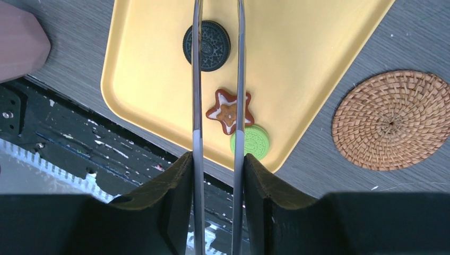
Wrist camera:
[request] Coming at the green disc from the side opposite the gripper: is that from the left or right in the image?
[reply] Right.
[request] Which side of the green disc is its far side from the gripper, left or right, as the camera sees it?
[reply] Right.
